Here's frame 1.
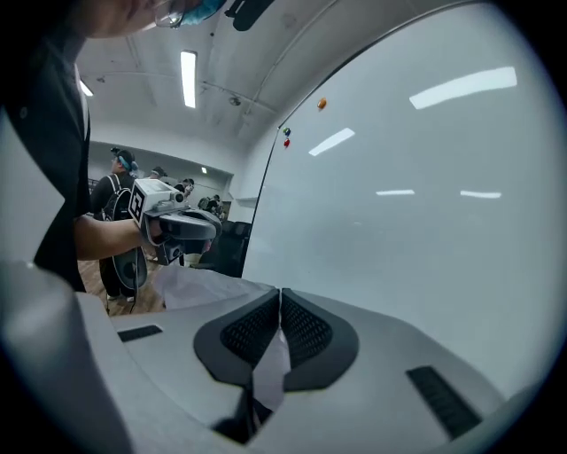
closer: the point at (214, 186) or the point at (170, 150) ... point at (170, 150)
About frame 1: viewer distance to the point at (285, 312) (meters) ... 0.096
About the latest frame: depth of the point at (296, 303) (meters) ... 0.085
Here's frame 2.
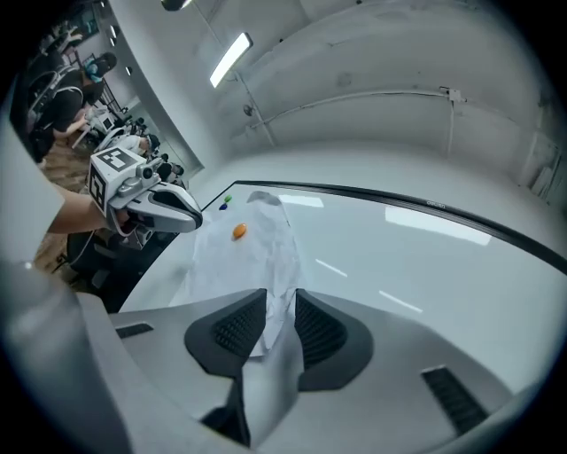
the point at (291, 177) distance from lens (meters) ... 1.174
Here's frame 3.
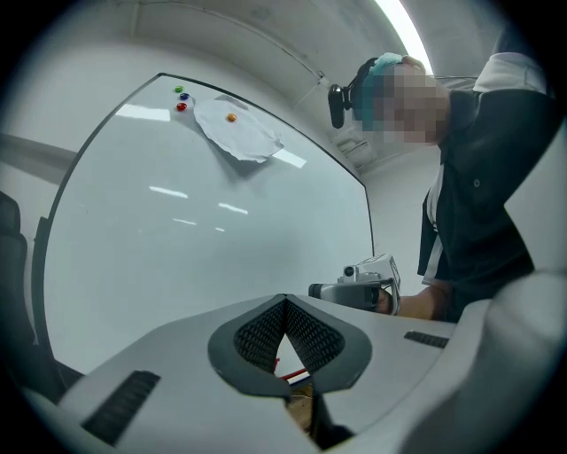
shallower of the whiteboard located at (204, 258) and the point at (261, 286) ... whiteboard located at (204, 258)
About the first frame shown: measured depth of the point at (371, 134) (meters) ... 0.144
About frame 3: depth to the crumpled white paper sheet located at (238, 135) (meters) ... 0.331
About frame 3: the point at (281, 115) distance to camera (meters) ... 1.146
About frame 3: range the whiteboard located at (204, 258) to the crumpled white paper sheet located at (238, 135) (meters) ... 0.342
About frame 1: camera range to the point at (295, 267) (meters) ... 0.250
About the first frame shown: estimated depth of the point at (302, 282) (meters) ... 0.222
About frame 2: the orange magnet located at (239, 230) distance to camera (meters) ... 0.233
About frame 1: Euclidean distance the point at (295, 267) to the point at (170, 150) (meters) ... 4.301
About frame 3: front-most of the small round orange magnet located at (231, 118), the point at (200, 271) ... point at (200, 271)
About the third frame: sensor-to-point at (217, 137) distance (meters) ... 0.294
